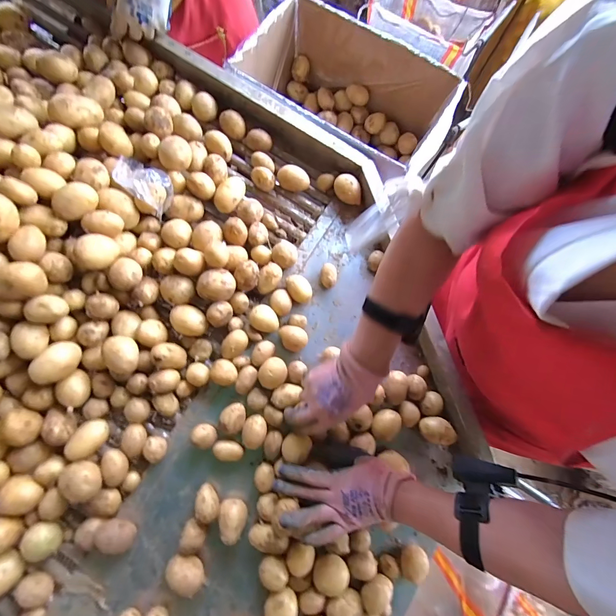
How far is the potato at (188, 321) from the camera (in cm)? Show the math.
Opposite edges: (169, 321), (206, 321)
Real size: about 5.8 cm
Size in pixels = 206 - 169 = 37 px
Focal length: about 330 px
Distance = focal length * real size / size in pixels = 330 * 5.8 / 37 = 51.7 cm
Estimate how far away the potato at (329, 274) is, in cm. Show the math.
Opposite edges: (330, 262), (326, 289)
Real size: about 4.6 cm
Size in pixels = sqrt((330 - 326)^2 + (289 - 262)^2) = 27 px
Distance = focal length * real size / size in pixels = 330 * 4.6 / 27 = 56.2 cm
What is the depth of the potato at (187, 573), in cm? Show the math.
Opposite edges: (184, 556), (184, 598)
Real size: about 5.8 cm
Size in pixels = 598 - 556 = 42 px
Distance = focal length * real size / size in pixels = 330 * 5.8 / 42 = 45.6 cm
